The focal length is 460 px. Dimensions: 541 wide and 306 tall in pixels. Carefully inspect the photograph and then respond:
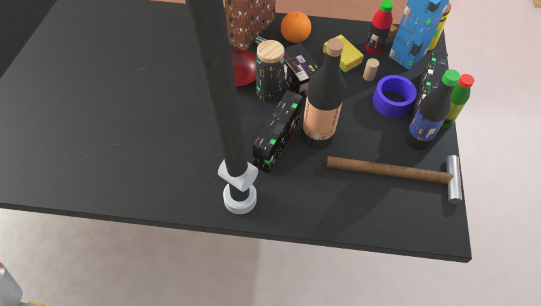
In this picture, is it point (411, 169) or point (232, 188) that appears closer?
point (232, 188)

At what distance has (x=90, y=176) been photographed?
101.6 cm

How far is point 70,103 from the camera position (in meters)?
1.121

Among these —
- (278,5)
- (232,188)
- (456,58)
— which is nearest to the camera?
(232,188)

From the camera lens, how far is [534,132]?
7.006 feet

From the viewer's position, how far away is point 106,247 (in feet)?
5.887

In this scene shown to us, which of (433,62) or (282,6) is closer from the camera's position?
(433,62)

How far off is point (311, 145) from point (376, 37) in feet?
1.174

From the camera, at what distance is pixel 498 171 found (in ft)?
6.630

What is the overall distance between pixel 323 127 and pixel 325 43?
1.027 feet

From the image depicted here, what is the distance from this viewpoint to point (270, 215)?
3.204 feet

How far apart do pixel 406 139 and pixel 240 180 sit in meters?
0.446

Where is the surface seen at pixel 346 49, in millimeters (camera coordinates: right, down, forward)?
(197, -271, 1189)

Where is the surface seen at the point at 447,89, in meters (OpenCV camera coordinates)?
(0.353, -0.126, 0.907)

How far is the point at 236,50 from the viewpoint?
1.187m

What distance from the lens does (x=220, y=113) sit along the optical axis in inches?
26.28

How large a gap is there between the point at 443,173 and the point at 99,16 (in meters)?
1.002
